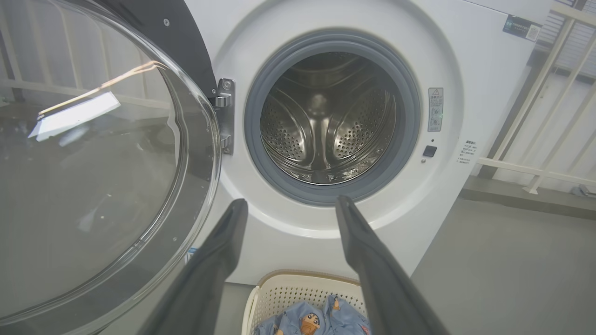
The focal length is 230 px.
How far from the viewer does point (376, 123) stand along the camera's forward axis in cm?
77.8

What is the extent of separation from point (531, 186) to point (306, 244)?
1.729 metres

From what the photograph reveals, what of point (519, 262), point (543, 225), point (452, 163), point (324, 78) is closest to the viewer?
point (452, 163)

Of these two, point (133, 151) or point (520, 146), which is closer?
point (133, 151)

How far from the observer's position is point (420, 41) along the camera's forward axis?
0.368m

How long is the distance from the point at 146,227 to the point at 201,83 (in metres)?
0.216

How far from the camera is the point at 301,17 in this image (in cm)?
35.8

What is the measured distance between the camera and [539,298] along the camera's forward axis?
0.755 metres

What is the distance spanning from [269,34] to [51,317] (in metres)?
0.456

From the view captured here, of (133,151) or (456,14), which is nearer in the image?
(133,151)

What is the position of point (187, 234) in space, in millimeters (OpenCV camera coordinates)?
(-139, 70, 293)

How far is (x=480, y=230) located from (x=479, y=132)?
3.092 ft

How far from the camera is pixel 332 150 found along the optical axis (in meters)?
0.832

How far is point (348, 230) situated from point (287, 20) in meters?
0.389

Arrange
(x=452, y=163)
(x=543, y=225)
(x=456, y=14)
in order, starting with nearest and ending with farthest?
(x=456, y=14) < (x=452, y=163) < (x=543, y=225)

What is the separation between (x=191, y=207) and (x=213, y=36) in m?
0.267

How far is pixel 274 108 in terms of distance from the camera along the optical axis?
2.526 feet

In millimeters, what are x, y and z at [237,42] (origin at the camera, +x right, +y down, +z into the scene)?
(-96, -226, 373)

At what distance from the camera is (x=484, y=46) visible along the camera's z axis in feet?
1.166

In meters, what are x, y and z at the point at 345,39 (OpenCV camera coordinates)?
(0.081, -0.230, 0.372)

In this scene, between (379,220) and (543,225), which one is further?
(543,225)

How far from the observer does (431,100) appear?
0.413 metres

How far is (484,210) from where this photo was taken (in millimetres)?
1293
